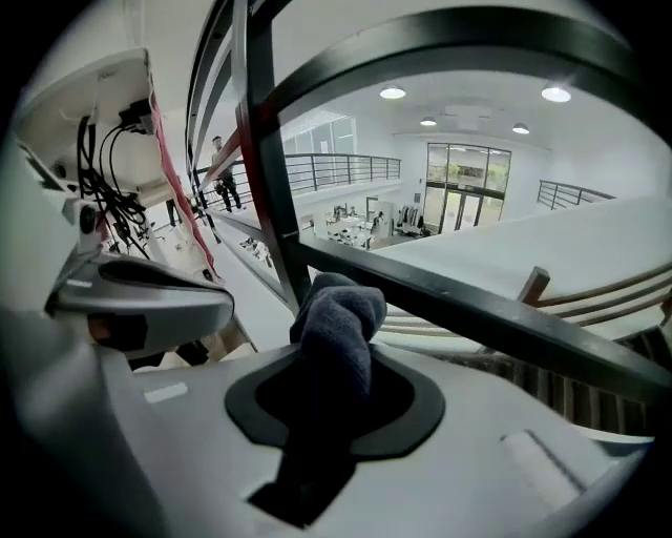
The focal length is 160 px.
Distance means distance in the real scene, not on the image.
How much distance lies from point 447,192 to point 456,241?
6.473m

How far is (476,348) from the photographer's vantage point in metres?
1.436

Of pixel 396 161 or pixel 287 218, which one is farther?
pixel 396 161

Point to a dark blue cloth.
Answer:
[339, 316]

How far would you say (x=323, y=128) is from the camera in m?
4.512

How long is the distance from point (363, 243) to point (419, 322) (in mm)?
4427

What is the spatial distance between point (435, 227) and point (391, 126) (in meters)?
4.883

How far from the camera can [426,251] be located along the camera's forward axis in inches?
60.35

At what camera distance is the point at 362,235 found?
5.991 metres

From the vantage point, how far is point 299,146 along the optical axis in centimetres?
552.8

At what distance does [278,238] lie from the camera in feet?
0.735

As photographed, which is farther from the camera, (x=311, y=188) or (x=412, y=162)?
(x=412, y=162)

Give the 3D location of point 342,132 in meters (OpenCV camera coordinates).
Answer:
(0.116, -4.331, 4.231)

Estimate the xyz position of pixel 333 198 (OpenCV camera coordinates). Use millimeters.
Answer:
(-143, -1701, 3722)

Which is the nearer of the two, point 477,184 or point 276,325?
point 276,325

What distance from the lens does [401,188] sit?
6.796 m

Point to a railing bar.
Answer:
[482, 321]

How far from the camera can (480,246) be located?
3.716 ft

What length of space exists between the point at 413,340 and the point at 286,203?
2.556 metres
